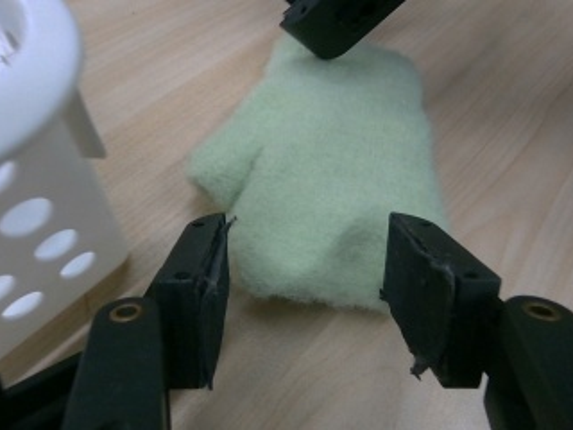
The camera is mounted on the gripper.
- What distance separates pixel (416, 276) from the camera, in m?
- Around 0.077m.
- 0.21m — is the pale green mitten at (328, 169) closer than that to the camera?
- Yes
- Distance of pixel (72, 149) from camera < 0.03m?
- No
